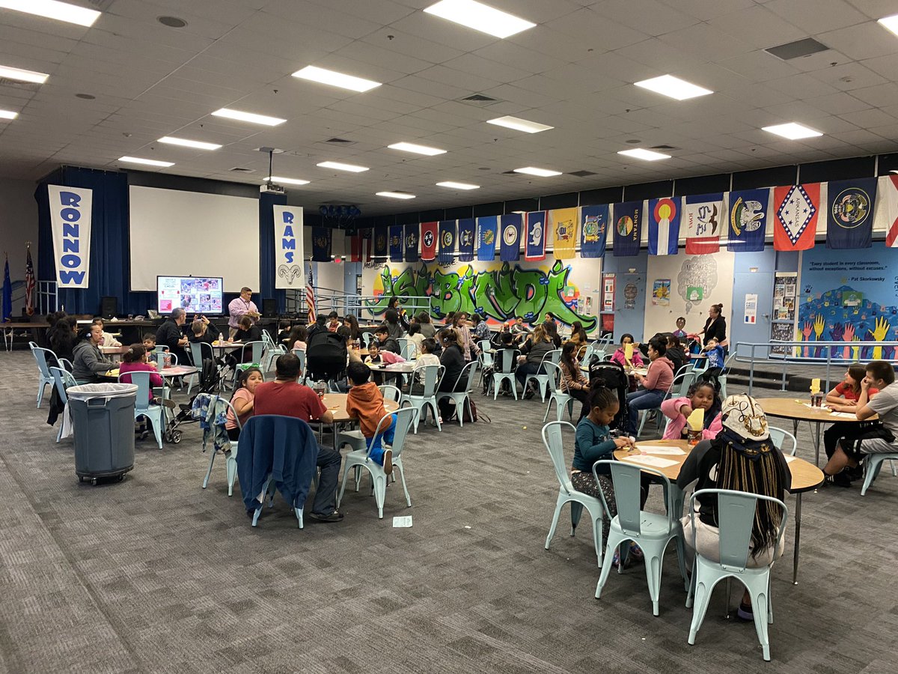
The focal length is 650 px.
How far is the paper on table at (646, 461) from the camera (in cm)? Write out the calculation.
Edges: (621, 459), (679, 461)
True size ~ 33.6 cm
Apparent size = sqrt((679 - 621)**2 + (461 - 459)**2) = 58 px
Distance from the camera = focal length * true size / apparent size = 650 * 33.6 / 58 = 376.6 cm
